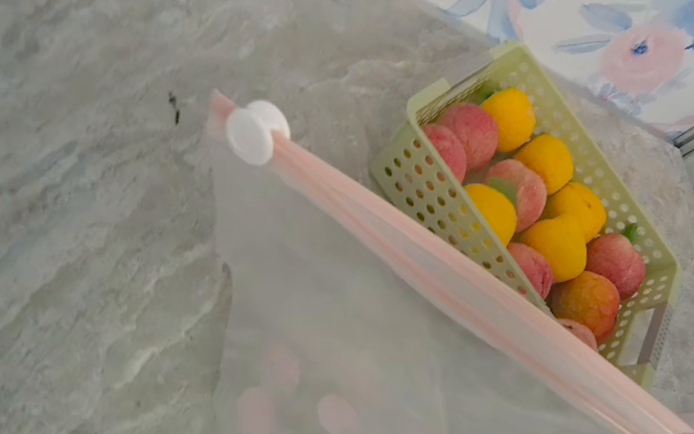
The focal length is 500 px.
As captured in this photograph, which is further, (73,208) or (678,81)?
(678,81)

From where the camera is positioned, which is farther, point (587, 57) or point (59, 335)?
point (587, 57)

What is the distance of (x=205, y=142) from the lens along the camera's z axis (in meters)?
0.379

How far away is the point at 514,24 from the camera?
616 millimetres

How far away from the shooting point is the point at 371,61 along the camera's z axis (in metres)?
0.487

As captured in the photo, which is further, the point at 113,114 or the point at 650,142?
the point at 650,142

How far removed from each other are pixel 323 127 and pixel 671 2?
19.65 inches

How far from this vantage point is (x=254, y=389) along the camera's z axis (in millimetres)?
334

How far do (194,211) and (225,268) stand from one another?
0.041 metres

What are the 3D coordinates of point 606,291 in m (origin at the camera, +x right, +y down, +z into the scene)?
(0.243, 0.066, 0.431)

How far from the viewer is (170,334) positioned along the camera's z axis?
0.326 meters

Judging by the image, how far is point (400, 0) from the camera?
0.544 metres

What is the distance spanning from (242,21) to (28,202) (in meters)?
0.201

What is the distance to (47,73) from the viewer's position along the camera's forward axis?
0.352 metres

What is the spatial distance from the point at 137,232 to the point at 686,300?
25.02 inches

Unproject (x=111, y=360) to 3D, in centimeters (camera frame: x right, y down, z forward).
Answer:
(-11.9, 7.0, 31.1)

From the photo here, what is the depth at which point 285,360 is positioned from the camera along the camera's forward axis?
348 mm
